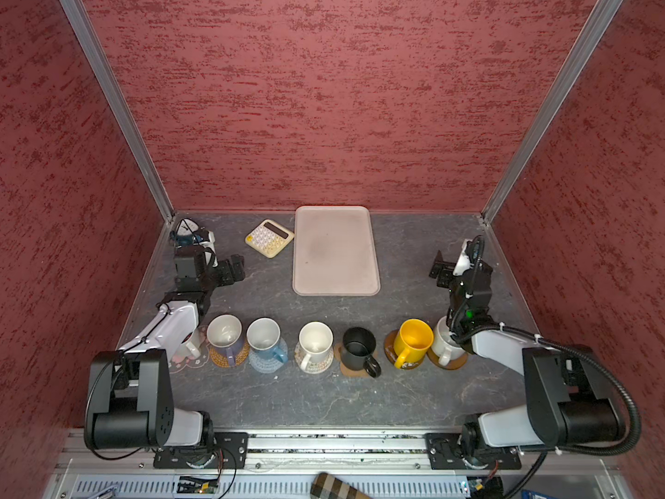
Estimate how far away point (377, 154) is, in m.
1.067
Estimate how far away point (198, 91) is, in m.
0.916
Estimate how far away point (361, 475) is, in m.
0.736
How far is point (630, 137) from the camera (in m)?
0.715
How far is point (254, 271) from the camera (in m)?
1.078
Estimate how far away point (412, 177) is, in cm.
113.8
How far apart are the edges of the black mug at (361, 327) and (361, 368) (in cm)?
10.6
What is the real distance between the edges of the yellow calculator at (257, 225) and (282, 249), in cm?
13.0
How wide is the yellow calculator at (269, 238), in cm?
12.7
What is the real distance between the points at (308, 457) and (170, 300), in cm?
46.8
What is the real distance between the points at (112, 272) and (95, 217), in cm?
16.9
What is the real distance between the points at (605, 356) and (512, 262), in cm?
41.6
